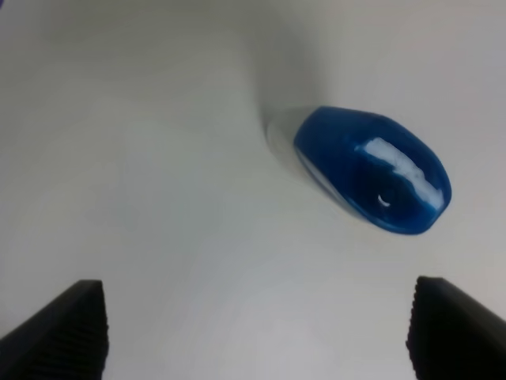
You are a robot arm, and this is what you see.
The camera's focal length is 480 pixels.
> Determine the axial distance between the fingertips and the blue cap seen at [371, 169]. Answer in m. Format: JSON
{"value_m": 0.055}
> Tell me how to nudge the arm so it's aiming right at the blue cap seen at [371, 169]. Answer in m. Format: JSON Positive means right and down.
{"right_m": 0.039, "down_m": -0.017}
